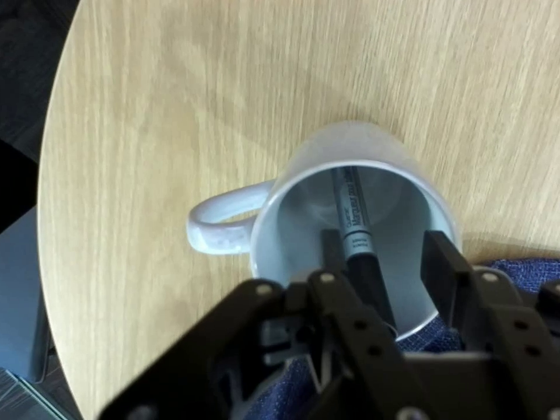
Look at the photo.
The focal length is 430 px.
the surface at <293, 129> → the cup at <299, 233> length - 3.0 in
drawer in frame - No
